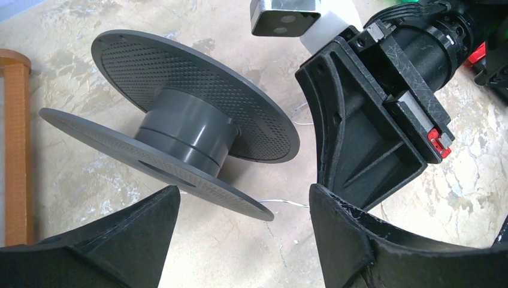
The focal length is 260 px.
(1) If a hook dragged the black perforated spool at 147,64 horizontally until it reached the nearer side edge of the picture, would it move left or right?
A. right
B. left
Solution: B
(2) If the black perforated spool at 147,64 were pushed sideways toward the image's middle, would it go left or right?
A. left
B. right
Solution: B
